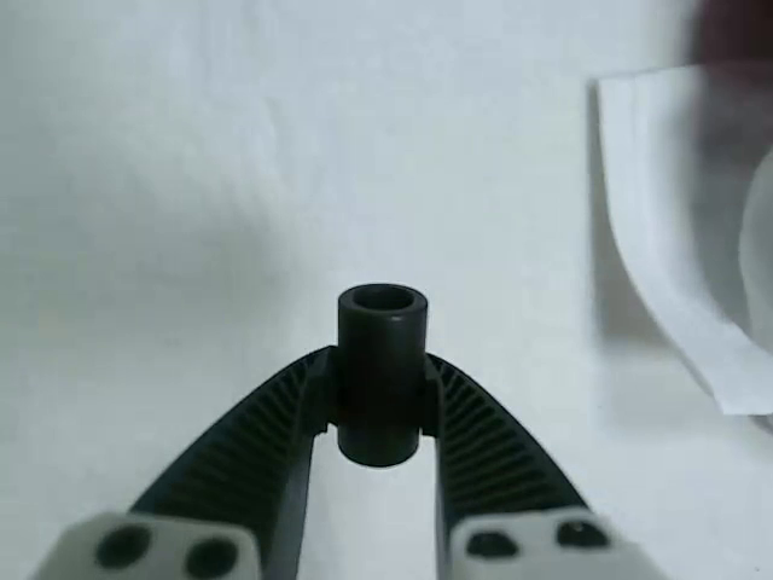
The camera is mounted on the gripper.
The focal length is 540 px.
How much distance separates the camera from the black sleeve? approx. 120 millimeters
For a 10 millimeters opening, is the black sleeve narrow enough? no
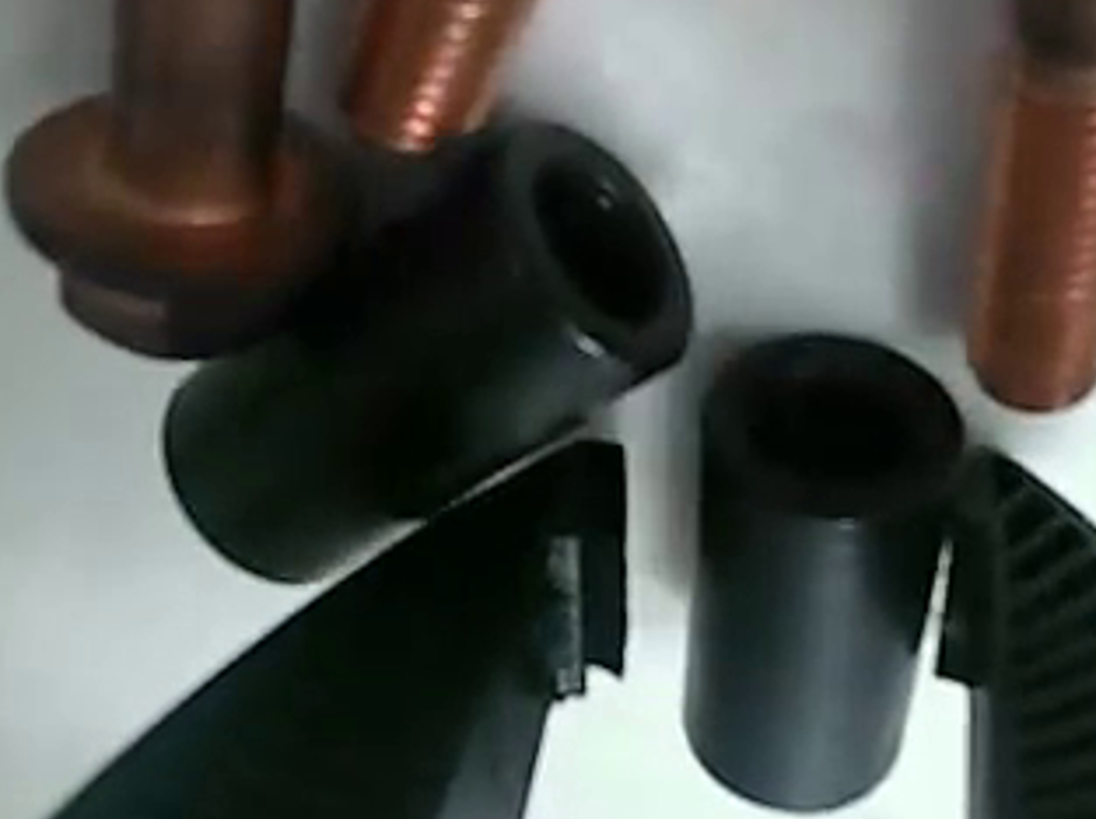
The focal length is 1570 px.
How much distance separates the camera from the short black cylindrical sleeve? approx. 110 millimeters
